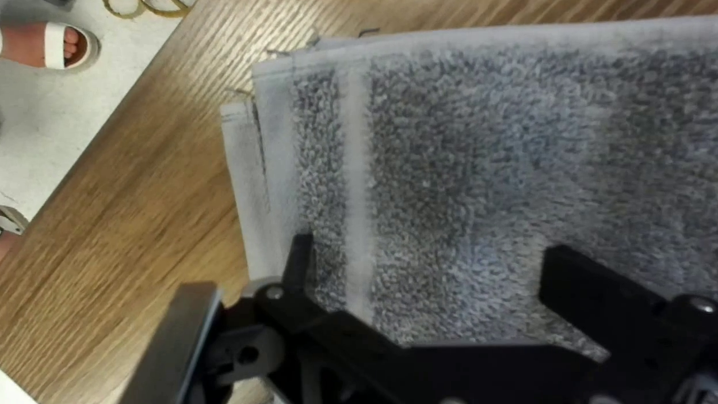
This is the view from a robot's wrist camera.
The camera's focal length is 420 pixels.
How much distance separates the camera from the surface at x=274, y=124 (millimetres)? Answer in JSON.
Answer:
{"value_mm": 149}
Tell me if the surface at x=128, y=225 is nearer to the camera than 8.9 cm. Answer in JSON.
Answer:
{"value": false}
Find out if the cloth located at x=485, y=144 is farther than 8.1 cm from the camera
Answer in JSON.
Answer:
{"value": true}
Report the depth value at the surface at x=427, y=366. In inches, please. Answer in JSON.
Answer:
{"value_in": 3.1}
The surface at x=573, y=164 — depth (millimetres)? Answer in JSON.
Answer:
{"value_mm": 142}
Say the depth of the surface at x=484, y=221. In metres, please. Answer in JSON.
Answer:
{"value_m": 0.149}
